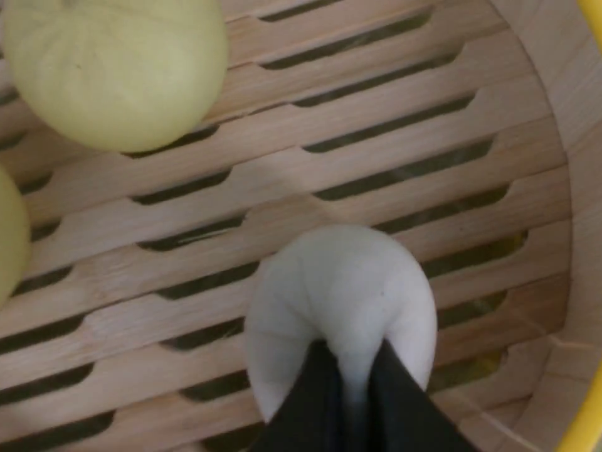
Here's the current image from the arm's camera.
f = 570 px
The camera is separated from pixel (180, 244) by 16.3 centimeters.
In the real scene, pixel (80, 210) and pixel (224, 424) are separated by 7.2 centimeters, point to point.
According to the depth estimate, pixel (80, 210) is 16.2 centimeters from the camera.
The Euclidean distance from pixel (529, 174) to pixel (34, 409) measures 15.3 centimeters.
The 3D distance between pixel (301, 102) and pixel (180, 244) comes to 5.4 centimeters.
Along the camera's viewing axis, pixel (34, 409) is 16.1 centimeters out.
